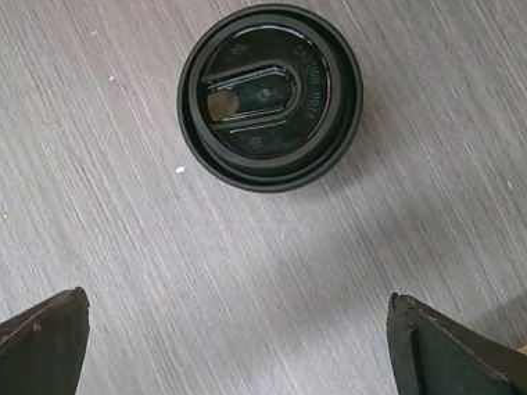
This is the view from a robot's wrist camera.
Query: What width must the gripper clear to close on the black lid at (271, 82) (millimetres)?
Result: Approximately 83 mm.
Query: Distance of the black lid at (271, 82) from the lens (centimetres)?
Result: Approximately 24.8 cm.
